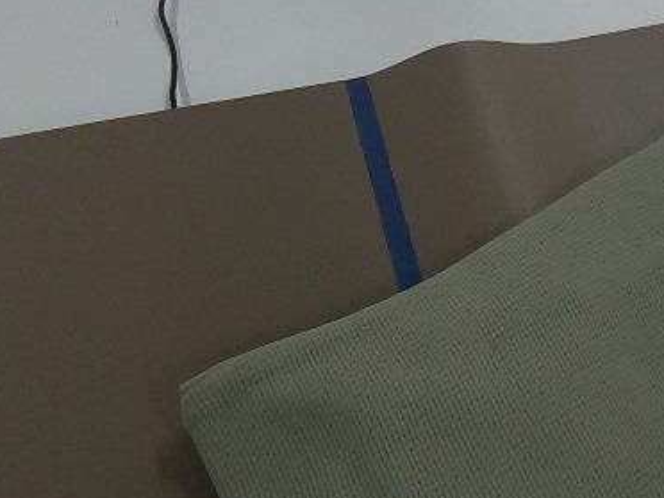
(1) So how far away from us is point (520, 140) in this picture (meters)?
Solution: 0.362 m.
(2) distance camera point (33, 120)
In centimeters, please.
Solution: 53.2 cm or so.
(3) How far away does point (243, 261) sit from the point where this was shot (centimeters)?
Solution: Close to 34.2 cm.
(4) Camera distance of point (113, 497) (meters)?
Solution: About 0.297 m.
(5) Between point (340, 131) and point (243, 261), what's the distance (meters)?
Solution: About 0.077 m.
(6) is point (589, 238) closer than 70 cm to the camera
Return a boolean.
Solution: true
